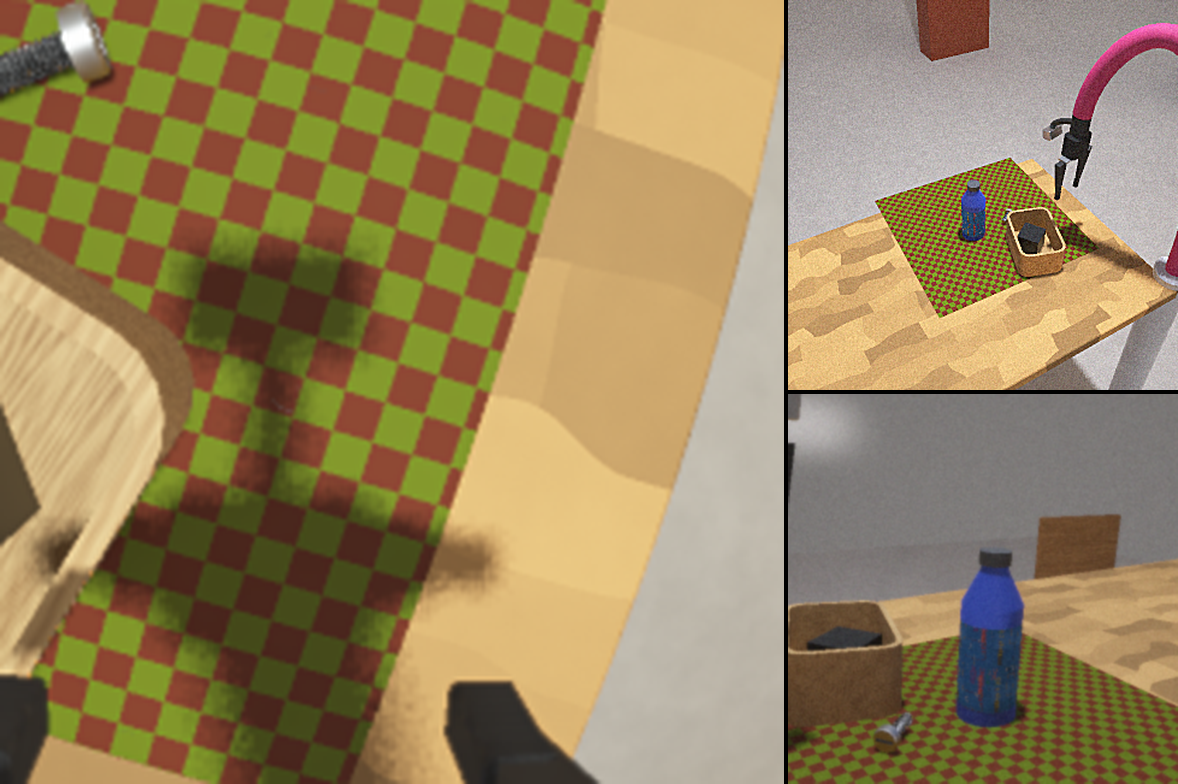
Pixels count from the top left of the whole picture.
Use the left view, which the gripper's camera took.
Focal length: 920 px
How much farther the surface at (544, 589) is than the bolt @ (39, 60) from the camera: 0.050 m.
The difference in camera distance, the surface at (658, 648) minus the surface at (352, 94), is 0.861 m.
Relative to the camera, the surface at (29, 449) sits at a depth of 0.250 m.
